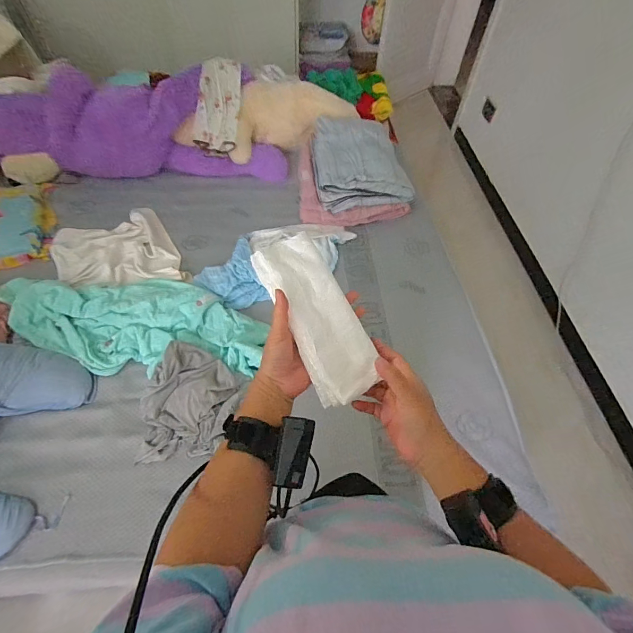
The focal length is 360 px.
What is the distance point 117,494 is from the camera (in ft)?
3.155

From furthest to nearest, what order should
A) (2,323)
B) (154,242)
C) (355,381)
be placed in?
(154,242)
(2,323)
(355,381)

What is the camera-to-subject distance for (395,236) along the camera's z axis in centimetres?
152.9

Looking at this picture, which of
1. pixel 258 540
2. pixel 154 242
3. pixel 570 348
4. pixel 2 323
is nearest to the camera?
pixel 258 540

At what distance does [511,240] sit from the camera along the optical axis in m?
2.385

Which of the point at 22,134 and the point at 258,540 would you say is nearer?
the point at 258,540

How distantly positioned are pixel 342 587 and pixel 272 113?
78.05 inches

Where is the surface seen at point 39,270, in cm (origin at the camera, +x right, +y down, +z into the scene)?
(-114.4, -19.0, 147.5)

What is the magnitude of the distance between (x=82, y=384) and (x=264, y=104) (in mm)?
1501

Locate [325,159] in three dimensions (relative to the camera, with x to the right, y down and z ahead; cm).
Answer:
(4.0, -71.4, 162.0)

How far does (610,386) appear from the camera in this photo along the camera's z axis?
63.96 inches

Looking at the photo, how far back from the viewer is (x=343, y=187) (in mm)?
1517

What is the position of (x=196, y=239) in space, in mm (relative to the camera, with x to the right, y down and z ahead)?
(-501, -323, 1494)

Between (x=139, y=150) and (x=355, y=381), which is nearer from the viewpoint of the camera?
(x=355, y=381)

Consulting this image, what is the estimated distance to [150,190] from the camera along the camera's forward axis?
170.8 cm

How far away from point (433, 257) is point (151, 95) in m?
1.438

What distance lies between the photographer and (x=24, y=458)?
96.9 centimetres

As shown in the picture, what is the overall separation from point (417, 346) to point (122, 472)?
946 millimetres

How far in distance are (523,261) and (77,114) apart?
2547mm

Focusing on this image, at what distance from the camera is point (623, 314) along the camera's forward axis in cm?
153.7

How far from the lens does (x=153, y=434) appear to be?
101.7 centimetres

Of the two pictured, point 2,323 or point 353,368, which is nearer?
point 353,368

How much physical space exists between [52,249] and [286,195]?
1.007 metres
